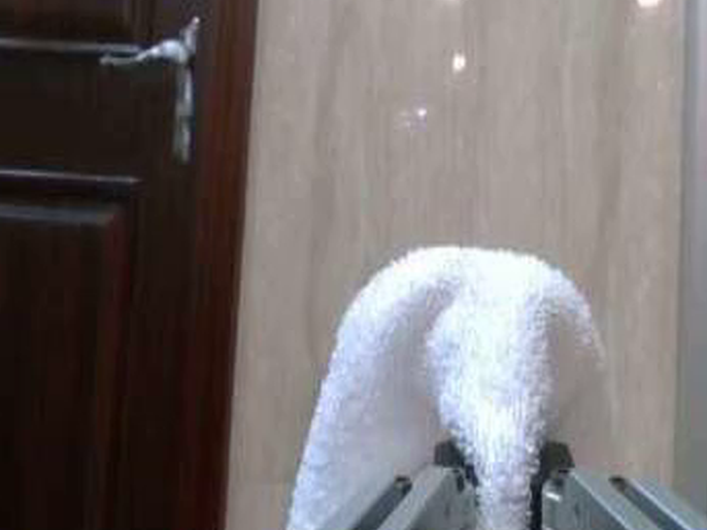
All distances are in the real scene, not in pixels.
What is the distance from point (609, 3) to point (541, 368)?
0.638 m

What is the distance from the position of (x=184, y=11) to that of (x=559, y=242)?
0.555 m

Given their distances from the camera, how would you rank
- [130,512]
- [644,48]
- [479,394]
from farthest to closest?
[130,512] → [644,48] → [479,394]

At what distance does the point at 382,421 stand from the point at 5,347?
873 millimetres

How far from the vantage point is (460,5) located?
2.495ft

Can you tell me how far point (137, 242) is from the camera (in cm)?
92.8

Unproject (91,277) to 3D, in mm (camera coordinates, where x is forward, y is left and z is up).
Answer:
(938, 335, -12)

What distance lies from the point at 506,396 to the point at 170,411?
0.782m

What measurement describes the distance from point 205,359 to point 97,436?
0.776ft

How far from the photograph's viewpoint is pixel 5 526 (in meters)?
0.949

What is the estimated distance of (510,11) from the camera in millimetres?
748

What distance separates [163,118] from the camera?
931 mm

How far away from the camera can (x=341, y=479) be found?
0.219 metres

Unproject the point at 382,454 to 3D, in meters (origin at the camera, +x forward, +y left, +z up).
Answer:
(0.217, -0.010, -0.046)

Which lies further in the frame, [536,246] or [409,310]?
[536,246]

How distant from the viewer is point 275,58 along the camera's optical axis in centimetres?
80.3

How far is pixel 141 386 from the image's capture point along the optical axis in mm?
917

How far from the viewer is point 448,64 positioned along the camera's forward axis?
75.8cm

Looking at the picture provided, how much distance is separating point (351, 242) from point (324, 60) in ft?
0.539

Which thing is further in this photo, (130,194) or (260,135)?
(130,194)

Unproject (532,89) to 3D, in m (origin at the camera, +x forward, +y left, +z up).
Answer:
(0.735, -0.206, 0.150)

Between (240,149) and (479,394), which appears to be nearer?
(479,394)

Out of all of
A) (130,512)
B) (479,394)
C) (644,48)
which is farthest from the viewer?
(130,512)
